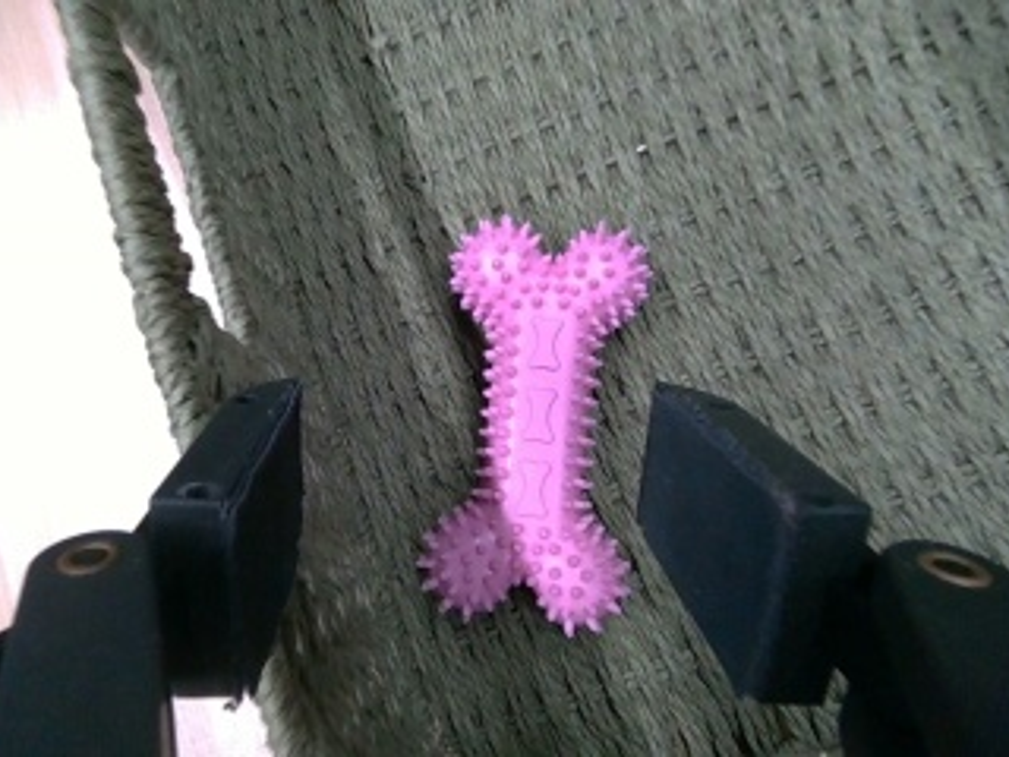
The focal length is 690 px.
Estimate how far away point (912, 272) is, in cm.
20.9
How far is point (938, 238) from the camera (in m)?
0.210
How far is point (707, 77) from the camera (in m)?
0.227
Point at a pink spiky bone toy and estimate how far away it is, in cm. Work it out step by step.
Pixel: (547, 304)
Edge pixels: (523, 583), (557, 256)
Apparent size = √((557 - 523)² + (583 - 256)²) = 329 px
True size ≈ 9.2 cm
Distance from the camera = focal length · true size / apparent size = 690 · 9.2 / 329 = 19.3 cm
